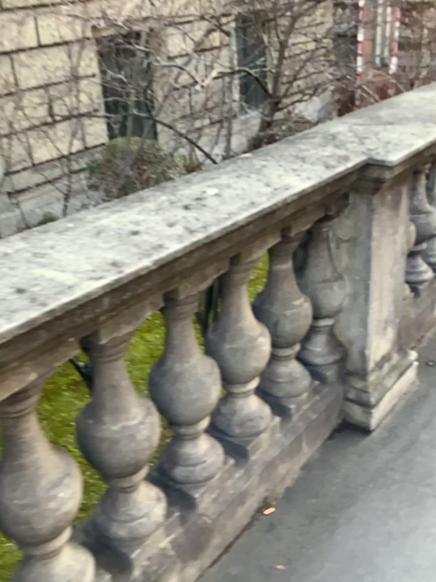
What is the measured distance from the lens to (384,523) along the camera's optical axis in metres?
2.09

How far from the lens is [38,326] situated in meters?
1.15

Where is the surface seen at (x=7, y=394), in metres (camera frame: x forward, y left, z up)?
(1.27, 0.39, -0.19)

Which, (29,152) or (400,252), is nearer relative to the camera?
(29,152)

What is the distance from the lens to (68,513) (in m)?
1.48

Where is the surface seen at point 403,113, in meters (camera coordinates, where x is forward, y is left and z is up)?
(2.52, -0.69, 0.66)

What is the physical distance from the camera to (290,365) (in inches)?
87.1

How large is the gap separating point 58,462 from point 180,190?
2.30 feet

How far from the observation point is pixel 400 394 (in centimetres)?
270

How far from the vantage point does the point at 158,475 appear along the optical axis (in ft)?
6.10

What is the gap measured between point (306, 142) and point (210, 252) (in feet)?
2.49

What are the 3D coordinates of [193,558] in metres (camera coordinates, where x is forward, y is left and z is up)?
(1.89, 0.07, -0.74)

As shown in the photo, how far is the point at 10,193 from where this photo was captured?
95.5 inches

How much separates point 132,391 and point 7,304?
0.94 m

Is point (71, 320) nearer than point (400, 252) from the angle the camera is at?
Yes

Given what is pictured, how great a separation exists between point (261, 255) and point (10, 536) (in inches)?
40.7

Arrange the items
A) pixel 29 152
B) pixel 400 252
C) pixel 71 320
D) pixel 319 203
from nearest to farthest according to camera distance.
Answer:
1. pixel 71 320
2. pixel 319 203
3. pixel 29 152
4. pixel 400 252

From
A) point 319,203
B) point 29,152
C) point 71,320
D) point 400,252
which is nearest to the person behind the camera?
point 71,320

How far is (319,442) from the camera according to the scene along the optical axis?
240cm

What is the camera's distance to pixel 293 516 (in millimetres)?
2123

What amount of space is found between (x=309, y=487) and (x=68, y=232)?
128cm

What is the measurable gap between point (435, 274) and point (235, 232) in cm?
197

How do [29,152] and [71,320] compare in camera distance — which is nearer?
[71,320]
